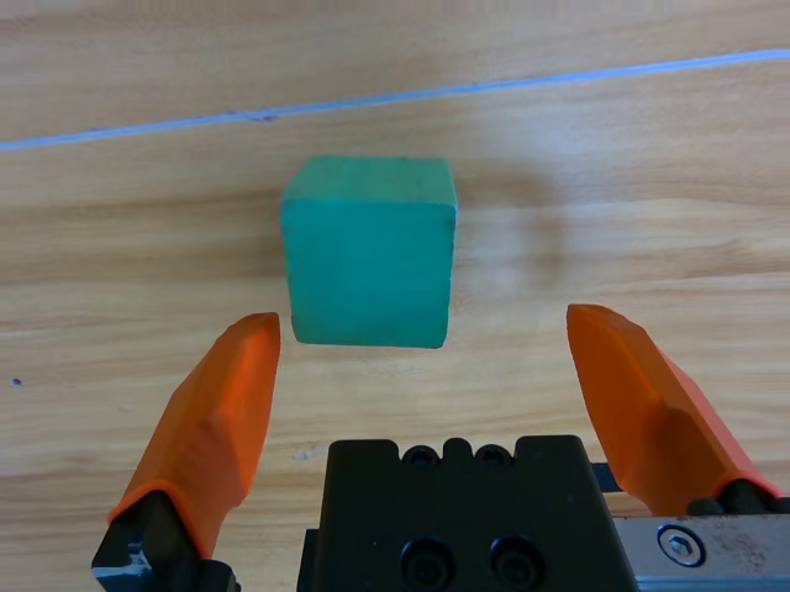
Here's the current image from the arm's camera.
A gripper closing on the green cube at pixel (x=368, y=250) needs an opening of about 1.6 inches.
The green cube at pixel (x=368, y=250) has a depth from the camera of 4.5 inches.
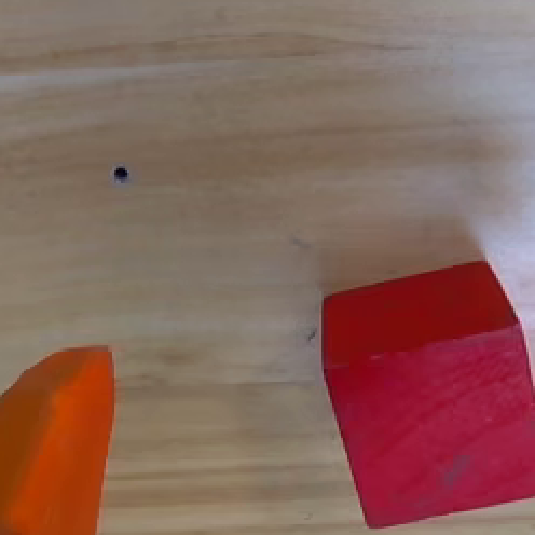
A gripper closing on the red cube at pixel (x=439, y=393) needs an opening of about 1.5 inches.
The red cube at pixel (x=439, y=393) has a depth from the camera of 6.6 inches.
